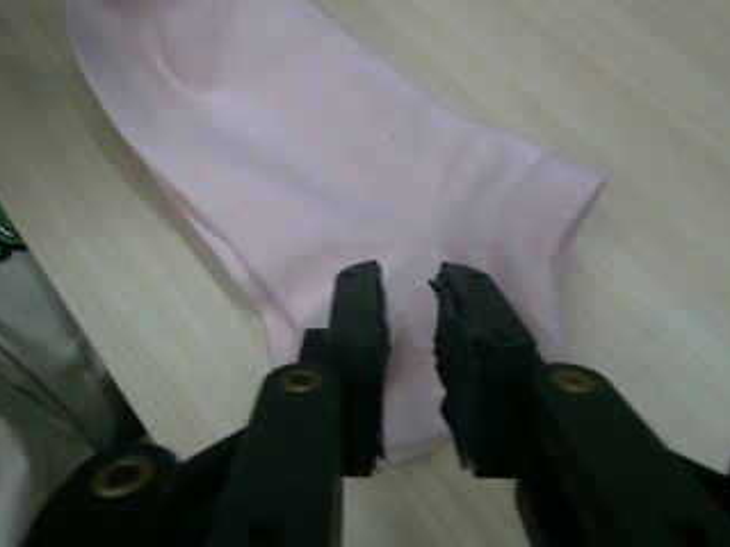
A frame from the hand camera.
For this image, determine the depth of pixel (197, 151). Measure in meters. Approximately 0.156 meters
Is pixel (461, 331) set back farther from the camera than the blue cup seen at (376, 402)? No blue cup in view
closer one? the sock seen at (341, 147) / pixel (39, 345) The sock seen at (341, 147)
